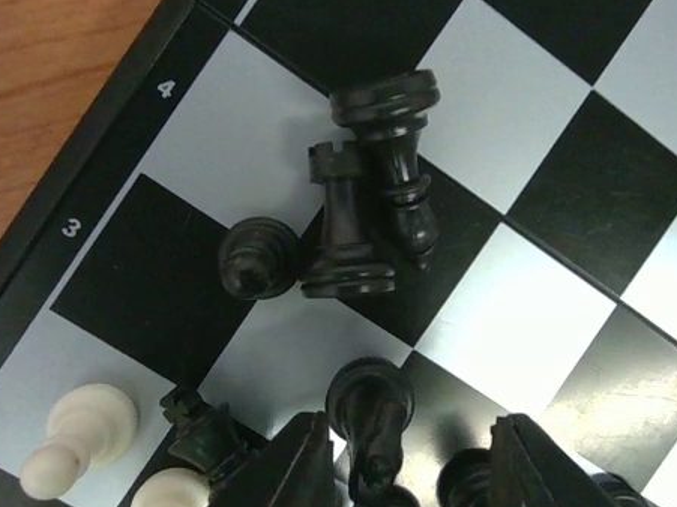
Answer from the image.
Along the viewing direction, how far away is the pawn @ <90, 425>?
about 106 millimetres
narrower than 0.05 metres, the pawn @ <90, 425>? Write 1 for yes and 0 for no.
1
